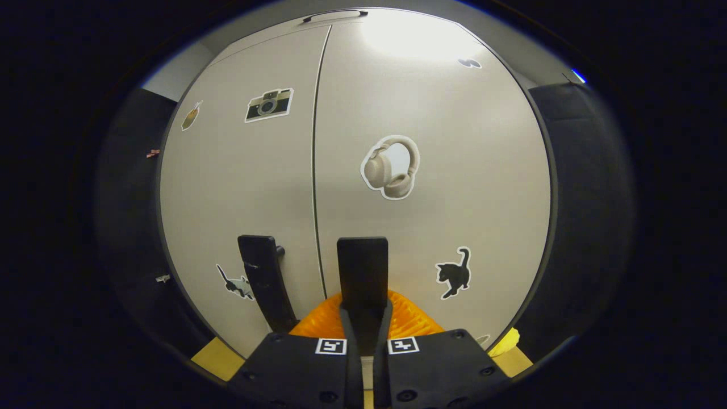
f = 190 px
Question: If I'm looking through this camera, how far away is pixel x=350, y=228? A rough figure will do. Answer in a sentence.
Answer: The depth of pixel x=350, y=228 is 14 centimeters.

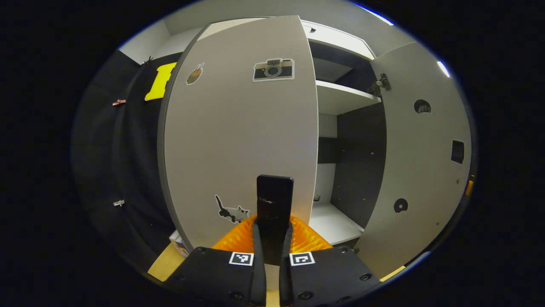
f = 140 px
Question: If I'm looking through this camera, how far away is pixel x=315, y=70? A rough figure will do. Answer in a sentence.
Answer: The depth of pixel x=315, y=70 is 41 centimeters.

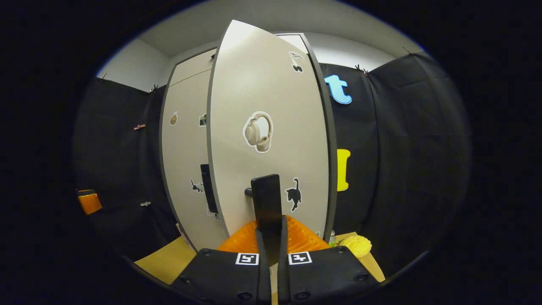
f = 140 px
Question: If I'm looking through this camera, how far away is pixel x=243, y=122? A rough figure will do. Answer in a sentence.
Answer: The depth of pixel x=243, y=122 is 12 centimeters.

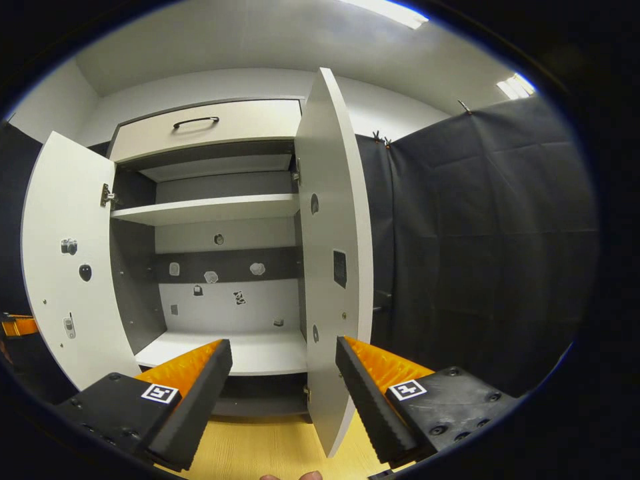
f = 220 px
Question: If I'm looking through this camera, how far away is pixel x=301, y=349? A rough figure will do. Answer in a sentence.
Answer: The depth of pixel x=301, y=349 is 36 centimeters.

